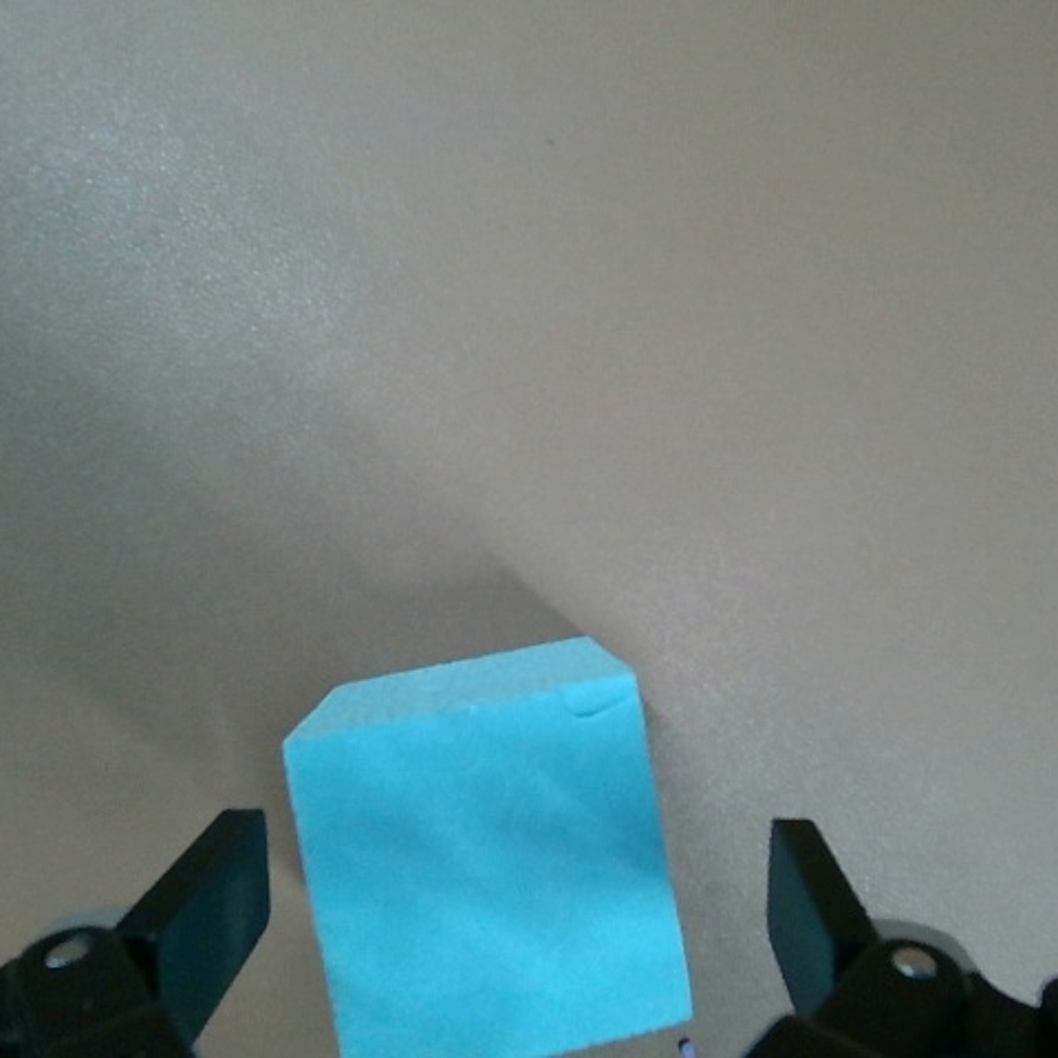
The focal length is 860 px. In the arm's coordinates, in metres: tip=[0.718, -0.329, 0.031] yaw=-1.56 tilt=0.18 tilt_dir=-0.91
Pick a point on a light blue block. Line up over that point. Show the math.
Light blue block: pixel (490, 847)
Going straight down, the gripper lands at: (519, 861)
Error right in the image: about -0.007 m
Error up in the image: about 0.012 m
Image right, in the arm's axes = (cos(yaw), sin(yaw)) = (cos(-1.56), sin(-1.56)) = (0.011, -1.000)
Image up, in the arm's axes = (-sin(yaw), cos(yaw)) = (1.000, 0.011)
Move = error right * image right + error up * image up = -0.007 * (0.011, -1.000) + 0.012 * (1.000, 0.011) = (0.012, 0.007) m
Goal = tip + move = (0.718, -0.329) + (0.012, 0.007) = (0.730, -0.322) m
Length of the move = sqrt(0.012^2 + 0.007^2) = 0.014 m
Lined up to begin with (within 0.02 m)? 0.014 < 0.02, so yes
